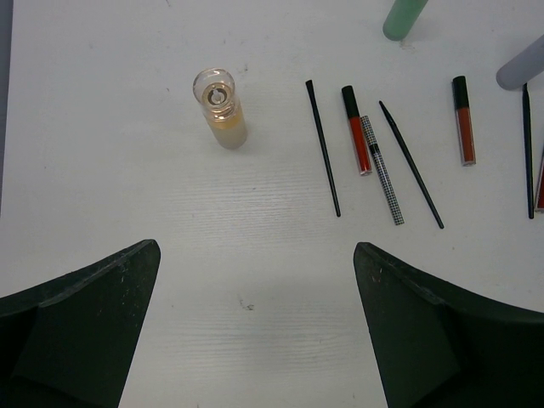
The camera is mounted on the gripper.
Is it accurate to tell a viewer of this photo that the beige bottle at pixel x=214, y=89 sits on the right side of the black stick at pixel x=308, y=82?
A: yes
B: no
Answer: B
Would the horizontal pixel coordinate of the centre be larger than that of the green-based bottle at pixel x=405, y=12?
A: yes
B: no
Answer: B
If this shot were printed on clear film and looked at from the front, would the green-based bottle at pixel x=405, y=12 appear on the right or left of the black stick at pixel x=308, y=82?
A: right
B: left
Answer: A
Listing the beige bottle at pixel x=214, y=89 and the red gloss stick at pixel x=352, y=110 by position from left to right, someone accidentally reversed the order. Which ended up last, the beige bottle at pixel x=214, y=89 or the red gloss stick at pixel x=352, y=110?
A: the red gloss stick
B: the beige bottle
Answer: B
If pixel rows were numbered from the bottom of the photo upward, which of the green-based bottle at pixel x=405, y=12 or the beige bottle at pixel x=214, y=89 would sit on a higher-numbered row?
A: the green-based bottle
B: the beige bottle
Answer: A
